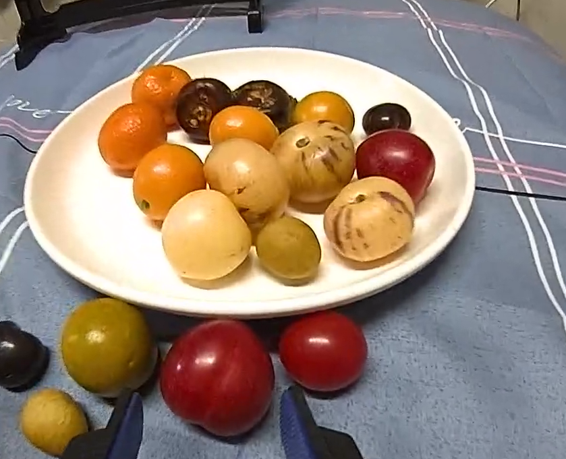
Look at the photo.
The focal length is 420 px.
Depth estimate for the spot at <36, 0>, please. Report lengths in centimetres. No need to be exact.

50 cm

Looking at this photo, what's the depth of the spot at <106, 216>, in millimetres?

218 mm

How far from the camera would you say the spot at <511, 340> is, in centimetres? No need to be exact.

16 cm

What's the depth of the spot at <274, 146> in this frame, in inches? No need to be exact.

9 in

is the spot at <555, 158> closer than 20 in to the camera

yes

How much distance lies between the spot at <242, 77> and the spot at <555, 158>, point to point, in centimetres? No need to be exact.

25 cm

